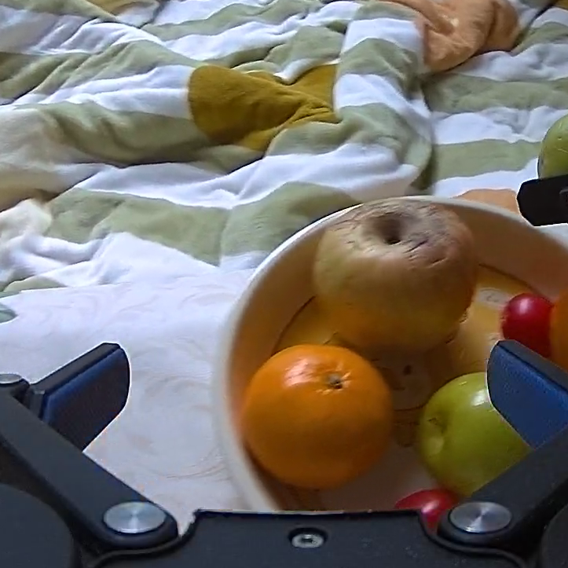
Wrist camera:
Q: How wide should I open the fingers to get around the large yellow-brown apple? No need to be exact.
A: Probably around 7 centimetres.
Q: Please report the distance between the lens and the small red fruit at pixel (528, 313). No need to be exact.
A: Roughly 25 centimetres from the viewpoint.
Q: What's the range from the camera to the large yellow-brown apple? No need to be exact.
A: Roughly 23 centimetres from the viewpoint.
